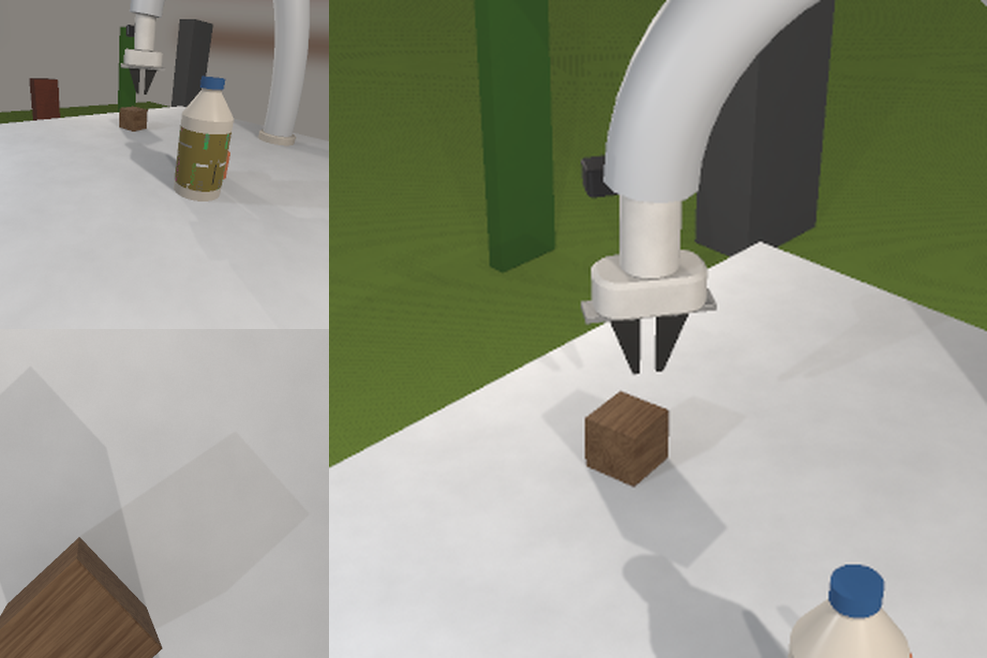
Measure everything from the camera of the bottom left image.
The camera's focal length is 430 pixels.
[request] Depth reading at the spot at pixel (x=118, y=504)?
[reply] The depth at the spot at pixel (x=118, y=504) is 0.216 metres.
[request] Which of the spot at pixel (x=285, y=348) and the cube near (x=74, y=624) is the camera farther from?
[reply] Of the spot at pixel (x=285, y=348) and the cube near (x=74, y=624), the camera is farther from the spot at pixel (x=285, y=348).
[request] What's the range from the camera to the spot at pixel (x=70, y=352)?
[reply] The photo places the spot at pixel (x=70, y=352) at a depth of 0.206 metres.
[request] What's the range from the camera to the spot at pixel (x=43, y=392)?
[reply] Seen from the camera, the spot at pixel (x=43, y=392) lies at a depth of 0.206 metres.
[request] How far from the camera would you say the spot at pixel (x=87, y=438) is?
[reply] Measured from the camera, the spot at pixel (x=87, y=438) is 0.211 metres away.
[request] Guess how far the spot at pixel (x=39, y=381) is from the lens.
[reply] In this image, the depth of the spot at pixel (x=39, y=381) is roughly 0.205 metres.
